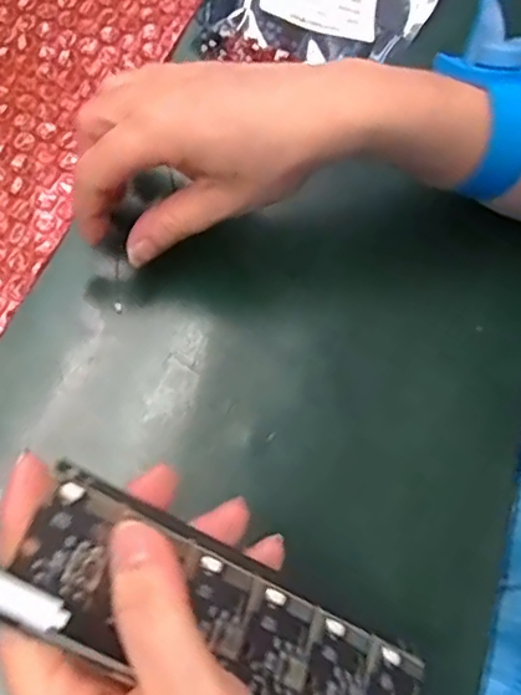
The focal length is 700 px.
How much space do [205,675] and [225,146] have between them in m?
0.15

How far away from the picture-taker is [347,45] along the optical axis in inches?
13.33

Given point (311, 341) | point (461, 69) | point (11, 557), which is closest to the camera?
point (11, 557)

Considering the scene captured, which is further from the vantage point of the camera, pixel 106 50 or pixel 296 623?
pixel 106 50

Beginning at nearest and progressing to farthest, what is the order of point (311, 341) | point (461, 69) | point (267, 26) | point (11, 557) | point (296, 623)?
point (11, 557), point (296, 623), point (461, 69), point (311, 341), point (267, 26)

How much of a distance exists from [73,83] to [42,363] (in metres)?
0.14

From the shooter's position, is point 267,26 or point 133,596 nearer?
point 133,596

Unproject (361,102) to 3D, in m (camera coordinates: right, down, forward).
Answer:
(0.034, -0.084, 0.237)

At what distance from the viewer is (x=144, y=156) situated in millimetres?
226

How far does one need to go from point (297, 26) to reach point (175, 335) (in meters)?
0.17

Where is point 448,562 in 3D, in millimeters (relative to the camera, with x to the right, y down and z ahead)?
(64, 74, 265)

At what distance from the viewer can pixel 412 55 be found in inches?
13.79

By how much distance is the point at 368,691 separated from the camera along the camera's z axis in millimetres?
222

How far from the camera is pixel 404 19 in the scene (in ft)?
1.13

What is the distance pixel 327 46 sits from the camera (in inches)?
13.22

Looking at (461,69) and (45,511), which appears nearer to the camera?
(45,511)

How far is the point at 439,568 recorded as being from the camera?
0.866ft

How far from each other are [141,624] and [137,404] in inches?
4.52

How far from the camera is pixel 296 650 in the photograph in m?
0.21

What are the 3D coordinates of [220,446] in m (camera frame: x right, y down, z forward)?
(-0.016, 0.037, 0.273)

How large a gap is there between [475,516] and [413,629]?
1.76 inches

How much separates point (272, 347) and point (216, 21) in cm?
16.2

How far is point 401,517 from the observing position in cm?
26.8
